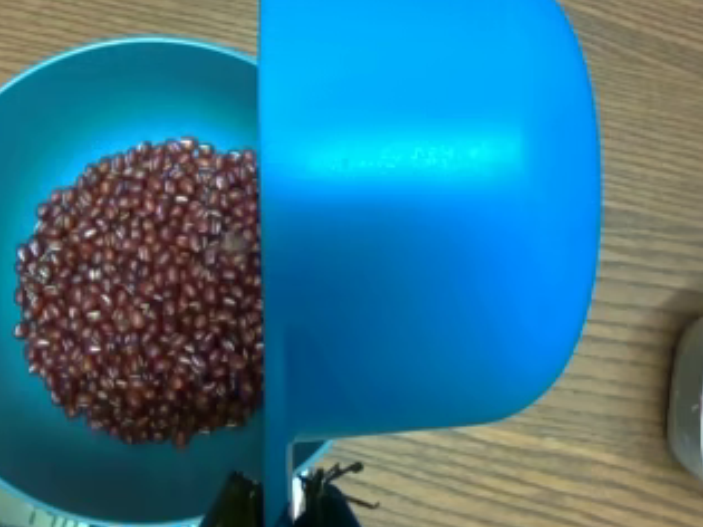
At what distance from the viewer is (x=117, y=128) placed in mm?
290

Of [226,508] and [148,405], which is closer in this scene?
[226,508]

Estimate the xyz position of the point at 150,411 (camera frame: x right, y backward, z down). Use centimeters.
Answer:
(-7.9, -27.8, 5.8)

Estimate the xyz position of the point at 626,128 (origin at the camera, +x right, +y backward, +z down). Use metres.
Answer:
(0.139, -0.378, -0.069)

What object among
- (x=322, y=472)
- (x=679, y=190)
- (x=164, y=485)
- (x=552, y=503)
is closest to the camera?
(x=164, y=485)

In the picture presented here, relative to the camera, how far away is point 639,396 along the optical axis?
14.30 inches

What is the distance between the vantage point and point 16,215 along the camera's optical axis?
0.28 meters

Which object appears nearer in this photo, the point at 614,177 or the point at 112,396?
the point at 112,396

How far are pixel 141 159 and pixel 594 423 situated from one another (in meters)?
0.24

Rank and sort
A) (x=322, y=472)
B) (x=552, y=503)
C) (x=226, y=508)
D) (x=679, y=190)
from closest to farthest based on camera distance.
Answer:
(x=226, y=508) → (x=322, y=472) → (x=552, y=503) → (x=679, y=190)

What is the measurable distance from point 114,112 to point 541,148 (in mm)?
230

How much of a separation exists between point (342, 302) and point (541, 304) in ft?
0.08

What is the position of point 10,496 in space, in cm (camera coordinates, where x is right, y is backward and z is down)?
(-14.8, -30.3, 10.1)

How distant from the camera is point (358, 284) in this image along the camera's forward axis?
0.09 metres

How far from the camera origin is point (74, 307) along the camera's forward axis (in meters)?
0.28

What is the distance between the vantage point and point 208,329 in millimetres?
282

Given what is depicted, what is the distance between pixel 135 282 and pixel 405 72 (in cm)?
21.5

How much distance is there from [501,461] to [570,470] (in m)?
0.03

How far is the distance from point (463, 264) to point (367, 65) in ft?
0.09

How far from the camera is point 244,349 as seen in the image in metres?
0.28

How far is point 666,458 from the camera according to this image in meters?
0.36

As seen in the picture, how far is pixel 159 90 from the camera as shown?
0.28m

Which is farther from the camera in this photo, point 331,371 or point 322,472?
point 322,472
